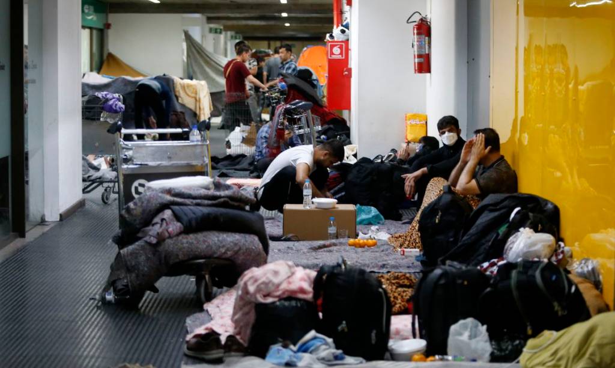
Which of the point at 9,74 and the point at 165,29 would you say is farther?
the point at 165,29

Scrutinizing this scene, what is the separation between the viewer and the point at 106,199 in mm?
10281

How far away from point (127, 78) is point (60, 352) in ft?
30.3

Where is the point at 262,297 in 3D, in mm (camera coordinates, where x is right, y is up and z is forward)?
(-226, -571, 4812)

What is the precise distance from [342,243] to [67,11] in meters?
3.86

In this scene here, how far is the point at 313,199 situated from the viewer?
26.5 ft

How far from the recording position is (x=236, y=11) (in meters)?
27.4

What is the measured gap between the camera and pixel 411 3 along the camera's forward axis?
39.4ft

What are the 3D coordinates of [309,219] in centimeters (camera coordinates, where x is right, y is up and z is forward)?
(1, -29, 786)

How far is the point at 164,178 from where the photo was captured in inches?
317

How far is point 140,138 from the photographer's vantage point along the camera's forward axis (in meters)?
13.8

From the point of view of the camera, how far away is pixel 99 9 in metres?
25.3

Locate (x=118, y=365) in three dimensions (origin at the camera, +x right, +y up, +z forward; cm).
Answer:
(-94, -90, 473)

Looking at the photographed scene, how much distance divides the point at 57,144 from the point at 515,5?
447cm

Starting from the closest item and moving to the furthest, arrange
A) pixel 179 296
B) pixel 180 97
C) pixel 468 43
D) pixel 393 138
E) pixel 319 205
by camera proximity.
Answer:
pixel 179 296
pixel 319 205
pixel 468 43
pixel 393 138
pixel 180 97

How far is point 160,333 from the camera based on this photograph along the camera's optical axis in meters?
5.32

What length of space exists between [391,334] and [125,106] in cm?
934

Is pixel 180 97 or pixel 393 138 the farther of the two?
pixel 180 97

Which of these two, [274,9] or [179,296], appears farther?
[274,9]

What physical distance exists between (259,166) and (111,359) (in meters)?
7.16

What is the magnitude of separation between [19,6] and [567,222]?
5.08 metres

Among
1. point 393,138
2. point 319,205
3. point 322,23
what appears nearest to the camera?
point 319,205

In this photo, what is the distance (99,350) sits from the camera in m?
5.01
